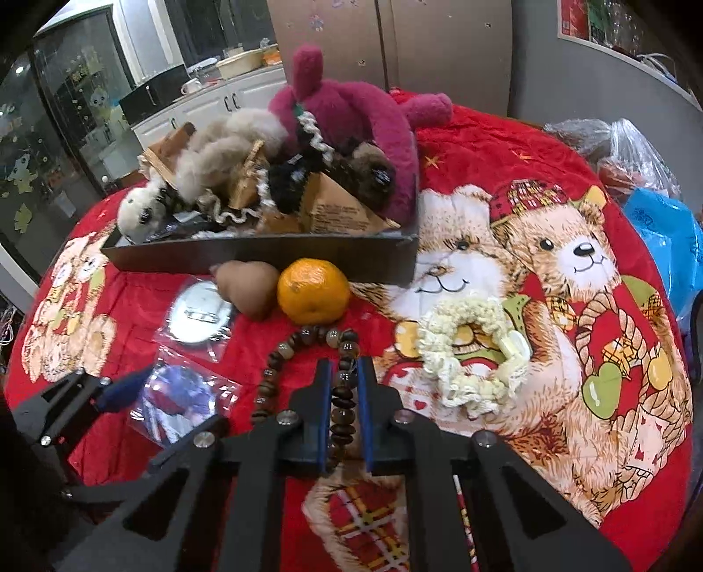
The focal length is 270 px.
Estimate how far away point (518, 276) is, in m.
0.154
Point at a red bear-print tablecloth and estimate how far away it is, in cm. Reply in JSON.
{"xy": [462, 145], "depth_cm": 24.9}
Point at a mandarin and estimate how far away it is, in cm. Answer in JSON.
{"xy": [313, 291], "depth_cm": 13.7}
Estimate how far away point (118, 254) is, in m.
0.198
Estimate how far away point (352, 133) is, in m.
0.198
